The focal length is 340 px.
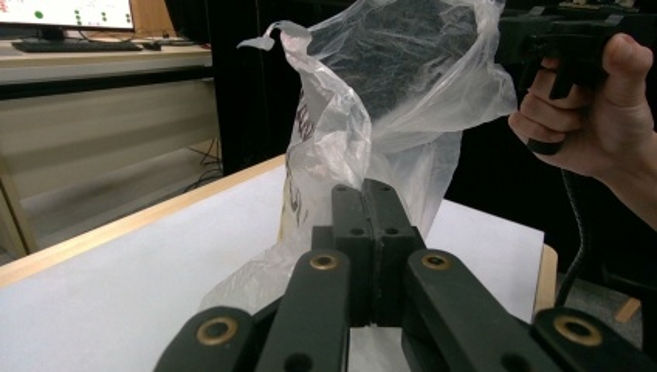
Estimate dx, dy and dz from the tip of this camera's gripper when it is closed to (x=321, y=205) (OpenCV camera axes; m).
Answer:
(-0.012, 0.000, 0.012)

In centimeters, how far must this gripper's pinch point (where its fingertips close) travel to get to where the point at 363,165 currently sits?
1.8

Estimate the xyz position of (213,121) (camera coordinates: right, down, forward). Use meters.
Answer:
(-0.711, -0.398, 2.064)

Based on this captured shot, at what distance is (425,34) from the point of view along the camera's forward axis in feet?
0.541

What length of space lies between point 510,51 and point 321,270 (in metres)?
0.185

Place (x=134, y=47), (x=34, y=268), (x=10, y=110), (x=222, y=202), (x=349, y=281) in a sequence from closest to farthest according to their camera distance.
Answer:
1. (x=349, y=281)
2. (x=34, y=268)
3. (x=222, y=202)
4. (x=10, y=110)
5. (x=134, y=47)

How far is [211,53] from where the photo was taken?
54.50 inches

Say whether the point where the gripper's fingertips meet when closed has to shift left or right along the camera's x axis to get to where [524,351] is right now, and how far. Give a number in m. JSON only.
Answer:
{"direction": "right", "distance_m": 0.018}

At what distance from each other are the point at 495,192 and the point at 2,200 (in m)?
1.794

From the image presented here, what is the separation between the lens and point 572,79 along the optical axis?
220 millimetres

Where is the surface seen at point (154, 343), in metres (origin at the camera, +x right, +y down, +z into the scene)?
(-0.172, 0.154, 0.328)

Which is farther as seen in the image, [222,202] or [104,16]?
[104,16]

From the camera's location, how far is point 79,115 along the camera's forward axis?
54.56 inches

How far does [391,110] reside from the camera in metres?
0.160

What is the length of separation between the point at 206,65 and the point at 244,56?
16.0 centimetres

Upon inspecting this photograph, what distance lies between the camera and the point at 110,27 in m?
1.563

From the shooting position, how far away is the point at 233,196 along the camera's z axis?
0.593 metres

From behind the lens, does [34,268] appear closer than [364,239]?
No

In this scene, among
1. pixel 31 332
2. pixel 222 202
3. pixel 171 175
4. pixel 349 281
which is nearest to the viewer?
pixel 349 281

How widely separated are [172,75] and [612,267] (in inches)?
54.68

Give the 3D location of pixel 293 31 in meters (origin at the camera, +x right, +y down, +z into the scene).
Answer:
(-0.016, -0.070, 0.151)

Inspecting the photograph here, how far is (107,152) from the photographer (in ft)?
5.041

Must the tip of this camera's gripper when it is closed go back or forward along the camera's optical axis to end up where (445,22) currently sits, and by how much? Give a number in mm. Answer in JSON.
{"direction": "forward", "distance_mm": 52}

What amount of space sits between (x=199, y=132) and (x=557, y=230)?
182.9cm

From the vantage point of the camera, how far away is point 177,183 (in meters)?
2.017

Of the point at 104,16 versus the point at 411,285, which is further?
the point at 104,16

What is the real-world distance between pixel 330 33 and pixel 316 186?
8.2cm
